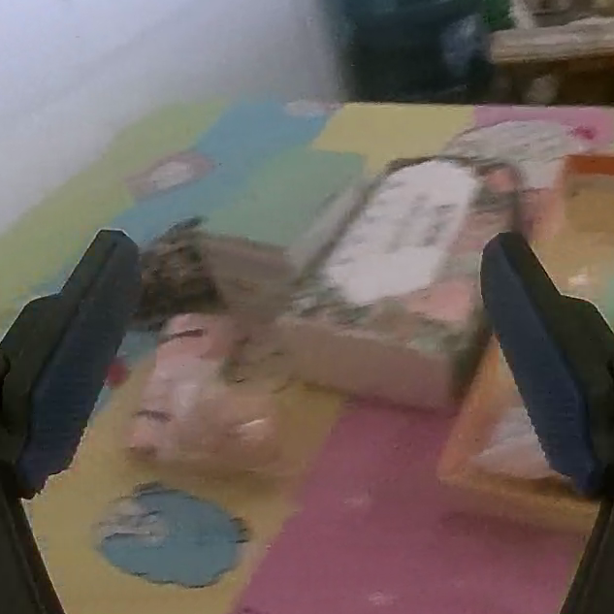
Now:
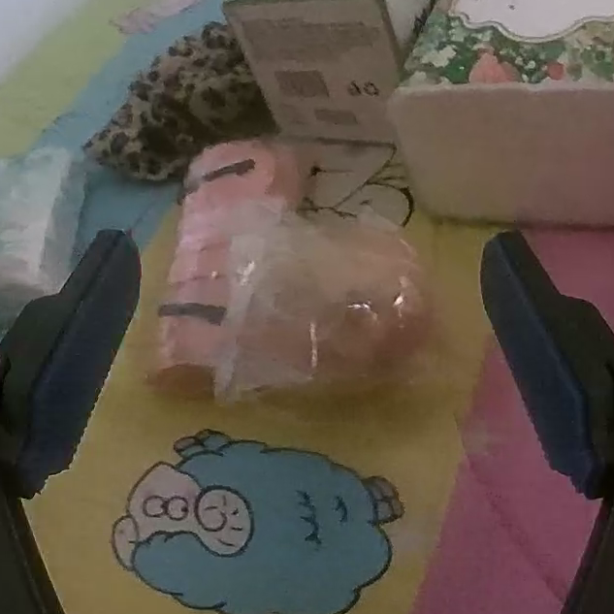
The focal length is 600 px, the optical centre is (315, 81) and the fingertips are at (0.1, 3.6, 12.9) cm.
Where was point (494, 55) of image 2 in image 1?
[331, 309]
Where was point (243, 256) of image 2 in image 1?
[185, 392]
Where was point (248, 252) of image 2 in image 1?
[188, 390]
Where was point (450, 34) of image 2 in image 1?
[315, 287]
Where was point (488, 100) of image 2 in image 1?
[323, 334]
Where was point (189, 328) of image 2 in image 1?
[151, 424]
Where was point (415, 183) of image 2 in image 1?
[293, 363]
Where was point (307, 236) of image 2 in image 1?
[219, 388]
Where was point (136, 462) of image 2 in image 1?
[111, 494]
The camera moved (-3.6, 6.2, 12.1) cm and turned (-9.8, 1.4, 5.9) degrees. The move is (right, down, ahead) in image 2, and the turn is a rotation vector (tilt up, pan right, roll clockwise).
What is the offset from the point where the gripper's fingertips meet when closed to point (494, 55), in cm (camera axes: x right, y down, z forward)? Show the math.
Same point in image 1: (331, 309)
Lens distortion: small
Without the rotation = (331, 309) rotated by (9.8, -1.4, -5.9) degrees = (333, 196)
Disparity in x = 333 - 494 = -161 px
Pixels from centre = 333 - 315 = 18 px
Depth = (focal length * move right - pixels from centre * move ahead) / disparity = (600 * (-3.6) - 18 * 12.1) / (-161) = (-2160 - 217.8) / (-161) = -2377.8 / (-161) = 14.8 cm
Right of the camera ~ 4.6 cm
Down from the camera ~ -0.7 cm
Offset = (right, down, depth) - fingertips = (4.6, -0.7, 14.8) - (0.1, 3.6, 12.9) = (4.5, -4.3, 1.9) cm
If I closed now, would that point be between the fingertips? no
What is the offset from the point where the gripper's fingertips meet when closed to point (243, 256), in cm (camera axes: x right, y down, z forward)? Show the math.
Same point in image 1: (185, 392)
Lens distortion: too large to triangulate
Depth ~ 14.4 cm
Right of the camera ~ -1.8 cm
Down from the camera ~ 4.4 cm
Offset = (right, down, depth) - fingertips = (-1.8, 4.4, 14.4) - (0.1, 3.6, 12.9) = (-1.9, 0.8, 1.5) cm
If I closed now, would that point be between the fingertips? maybe
